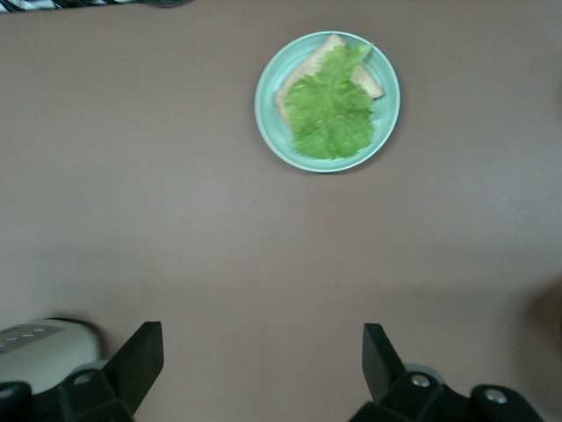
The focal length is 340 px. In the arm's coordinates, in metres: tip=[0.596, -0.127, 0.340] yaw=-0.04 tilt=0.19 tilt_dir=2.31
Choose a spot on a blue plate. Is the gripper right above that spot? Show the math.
Blue plate: at (277, 136)
Going straight down, the gripper lands at: (309, 268)
Error right in the image ≈ -0.039 m
Error up in the image ≈ 0.192 m
Image right, in the arm's axes = (cos(yaw), sin(yaw)) = (cos(-0.04), sin(-0.04)) = (0.999, -0.040)
Image up, in the arm's axes = (-sin(yaw), cos(yaw)) = (0.040, 0.999)
Move = error right × image right + error up × image up = -0.039 × (0.999, -0.040) + 0.192 × (0.040, 0.999) = (-0.031, 0.193) m
Target = tip + move = (0.596, -0.127) + (-0.031, 0.193) = (0.565, 0.066) m
Distance to move = √((-0.031)² + 0.193²) = 0.195 m
Lined up (within 0.02 m)? 0.195 ≥ 0.02, so no
